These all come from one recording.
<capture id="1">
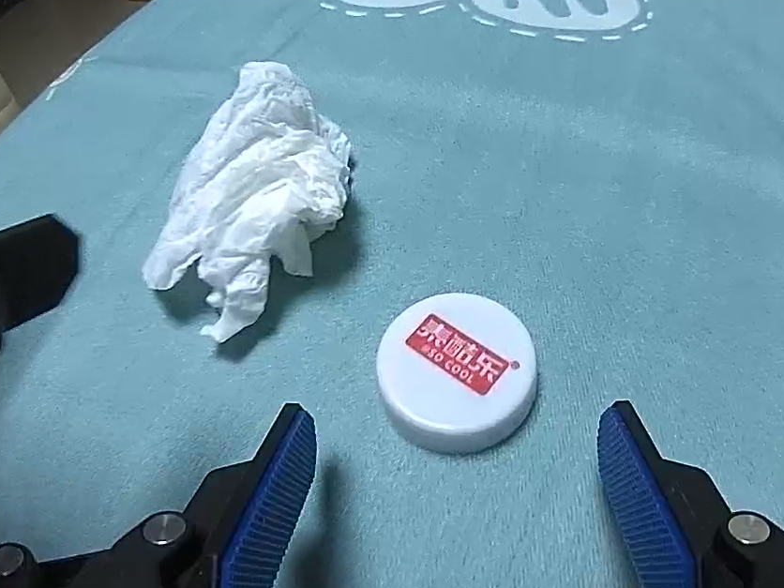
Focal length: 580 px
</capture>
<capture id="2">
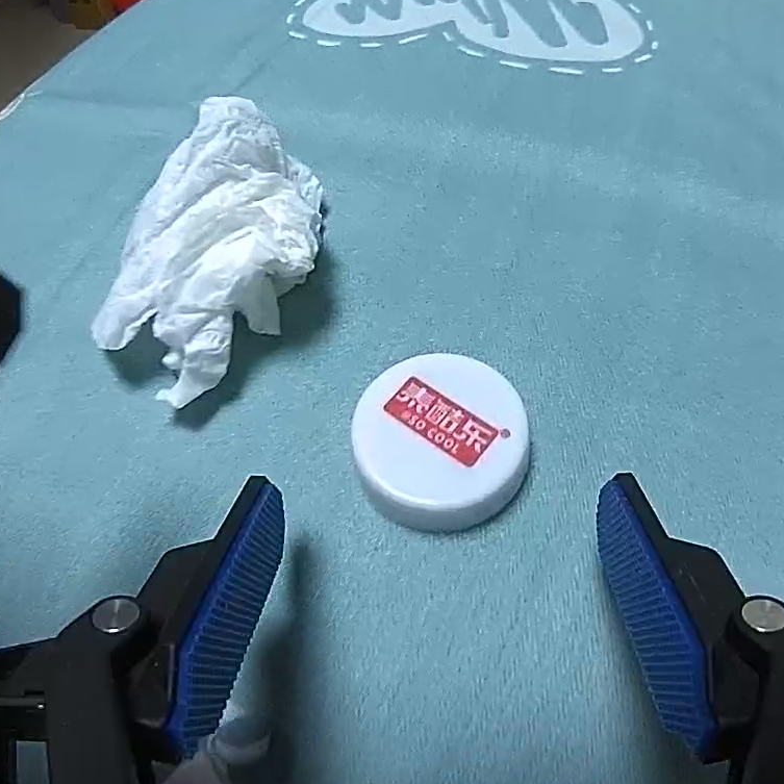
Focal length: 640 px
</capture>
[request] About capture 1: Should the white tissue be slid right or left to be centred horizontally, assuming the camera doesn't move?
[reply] right
